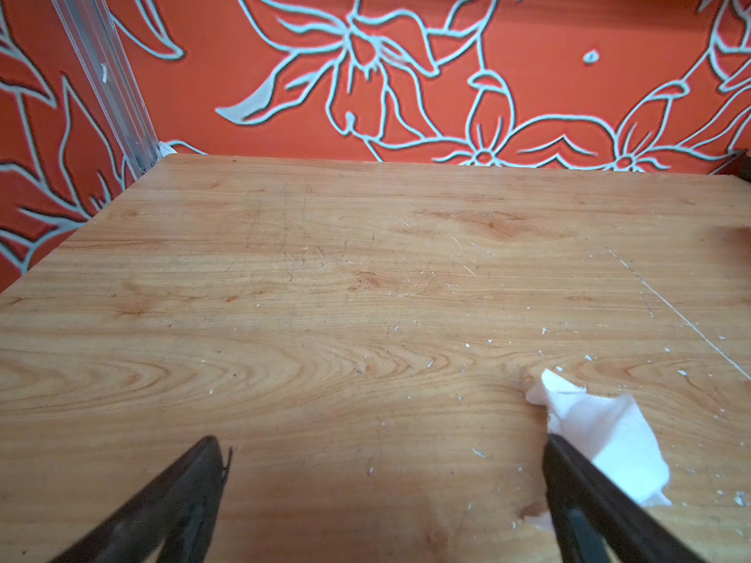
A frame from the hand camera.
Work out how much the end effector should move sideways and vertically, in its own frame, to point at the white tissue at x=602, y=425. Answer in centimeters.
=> Go 11.3 cm right and 5.2 cm down.
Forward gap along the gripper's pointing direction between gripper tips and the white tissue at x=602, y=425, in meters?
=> Estimated 0.050 m.
